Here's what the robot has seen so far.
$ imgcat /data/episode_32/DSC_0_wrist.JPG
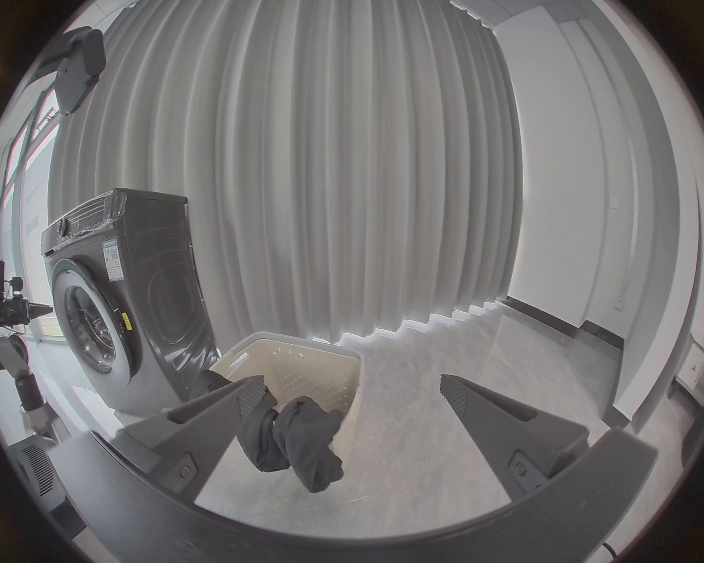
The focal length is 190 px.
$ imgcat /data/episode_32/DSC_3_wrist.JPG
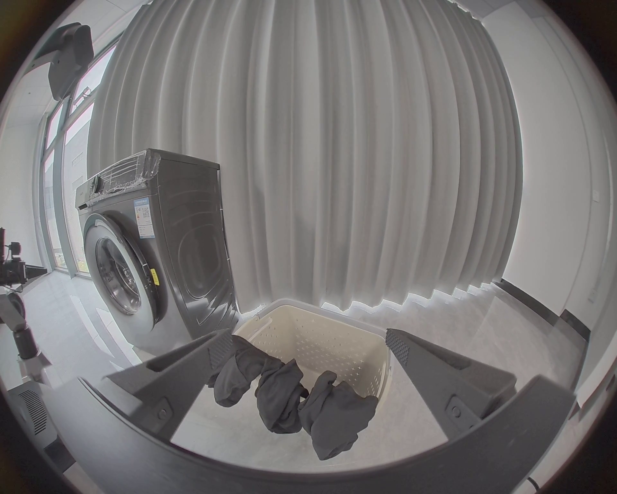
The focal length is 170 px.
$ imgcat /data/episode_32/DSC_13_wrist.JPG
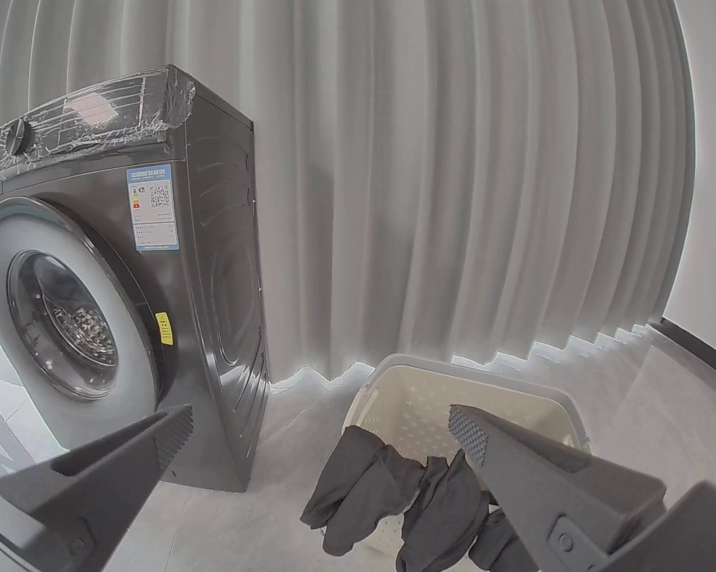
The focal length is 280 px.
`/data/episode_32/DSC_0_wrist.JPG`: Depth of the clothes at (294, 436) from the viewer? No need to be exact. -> Its depth is about 27 cm.
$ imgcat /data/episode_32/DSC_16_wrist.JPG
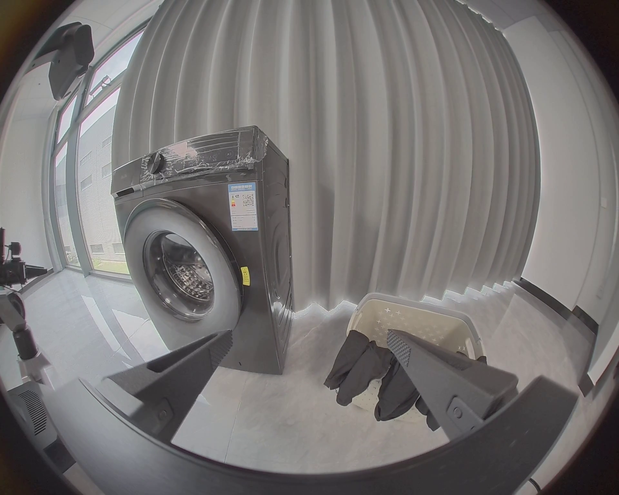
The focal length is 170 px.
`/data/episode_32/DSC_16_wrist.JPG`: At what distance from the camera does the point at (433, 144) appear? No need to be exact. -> Roughly 69 cm.
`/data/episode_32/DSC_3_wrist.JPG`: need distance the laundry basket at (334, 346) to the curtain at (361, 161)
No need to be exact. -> approx 77 cm
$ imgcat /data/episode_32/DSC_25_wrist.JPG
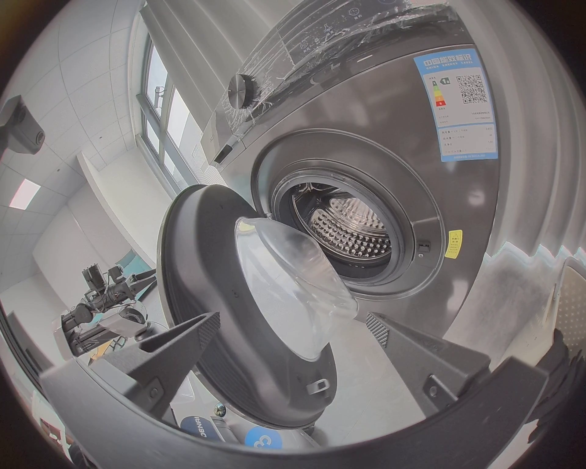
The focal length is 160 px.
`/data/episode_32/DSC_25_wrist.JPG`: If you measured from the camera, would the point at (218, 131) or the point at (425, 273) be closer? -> Pretty sure it's the point at (425, 273).
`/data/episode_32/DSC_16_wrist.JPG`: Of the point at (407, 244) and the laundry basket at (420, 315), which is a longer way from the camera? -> The more distant is the point at (407, 244).
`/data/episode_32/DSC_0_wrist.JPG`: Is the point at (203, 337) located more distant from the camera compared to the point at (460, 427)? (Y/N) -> Y.
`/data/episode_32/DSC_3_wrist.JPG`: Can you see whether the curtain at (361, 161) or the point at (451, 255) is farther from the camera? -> The point at (451, 255) sits farther back.
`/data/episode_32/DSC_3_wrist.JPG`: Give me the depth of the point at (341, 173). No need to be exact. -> Depth: 75 cm.
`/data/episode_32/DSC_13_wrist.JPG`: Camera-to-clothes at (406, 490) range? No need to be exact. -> I'd estimate 30 cm.
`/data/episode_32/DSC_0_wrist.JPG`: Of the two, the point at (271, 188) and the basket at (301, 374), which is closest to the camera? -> The basket at (301, 374), I think.
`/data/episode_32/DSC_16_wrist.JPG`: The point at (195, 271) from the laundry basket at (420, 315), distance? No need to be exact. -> ~80 cm
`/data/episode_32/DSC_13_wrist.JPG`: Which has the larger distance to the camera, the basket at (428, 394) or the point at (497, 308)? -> I think the point at (497, 308).
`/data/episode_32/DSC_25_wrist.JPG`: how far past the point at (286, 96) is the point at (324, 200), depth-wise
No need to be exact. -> My estimate is 48 cm.
